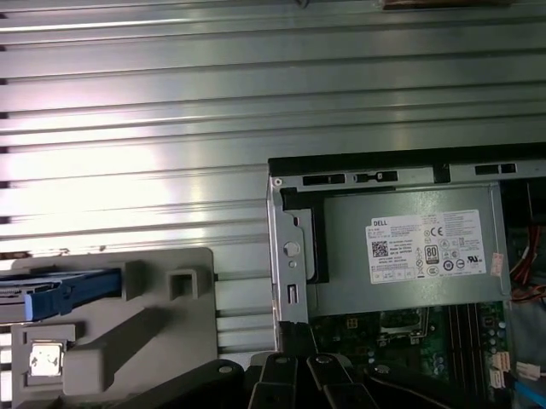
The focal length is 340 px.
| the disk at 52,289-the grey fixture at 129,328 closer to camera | The disk. |
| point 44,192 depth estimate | 15 inches. |
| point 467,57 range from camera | 16 inches. |
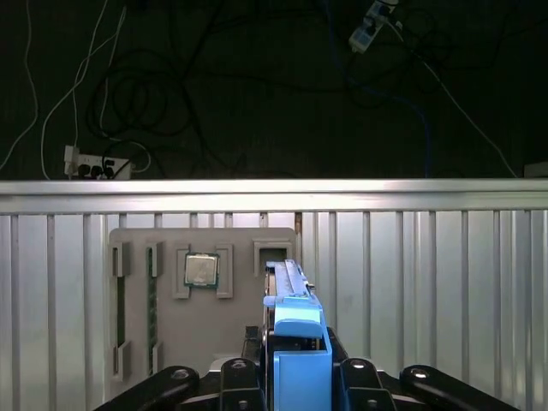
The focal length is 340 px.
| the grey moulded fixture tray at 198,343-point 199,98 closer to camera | The grey moulded fixture tray at 198,343. |
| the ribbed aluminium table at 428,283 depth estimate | 16 inches. |
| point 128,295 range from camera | 14 inches. |
